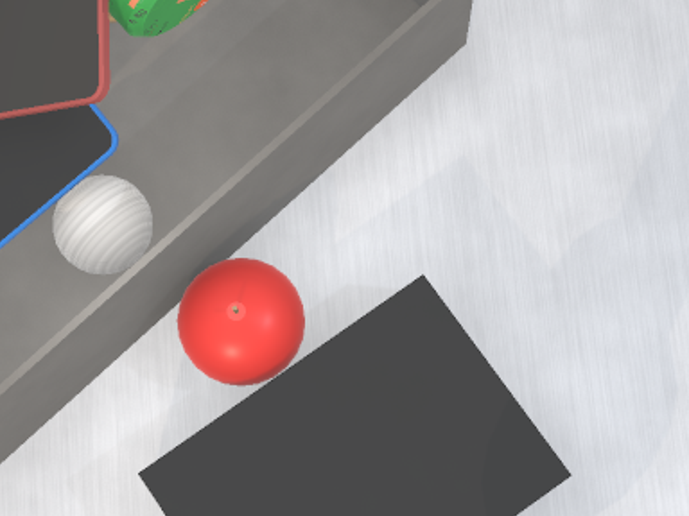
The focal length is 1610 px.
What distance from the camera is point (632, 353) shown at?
92.3 cm

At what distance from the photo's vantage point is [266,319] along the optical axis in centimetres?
86.8

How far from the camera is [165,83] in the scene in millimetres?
959

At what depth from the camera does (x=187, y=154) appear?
0.950m

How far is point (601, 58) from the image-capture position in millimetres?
960
